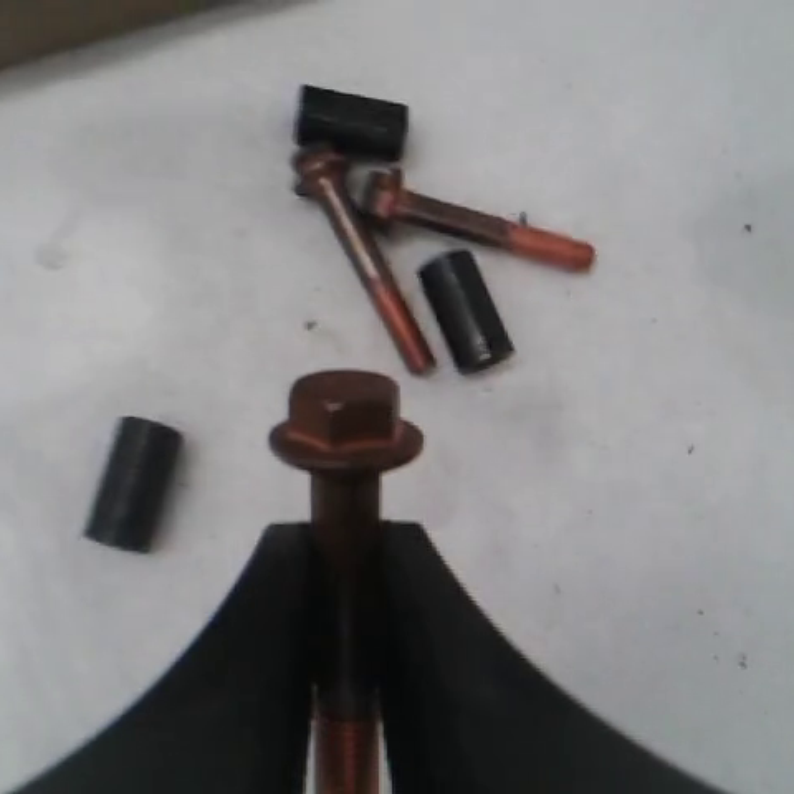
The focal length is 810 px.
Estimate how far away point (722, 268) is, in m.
0.292
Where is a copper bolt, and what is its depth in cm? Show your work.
Pixel: (387, 199)
Edge pixels: (366, 189), (592, 248)
Span in pixels = sqrt((592 - 366)^2 + (248 - 189)^2) = 234 px
Real span ≈ 7.9 cm
Depth = focal length * real span / span in pixels = 810 * 7.9 / 234 = 27.3 cm
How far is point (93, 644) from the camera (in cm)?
22.7
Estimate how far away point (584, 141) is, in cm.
29.9
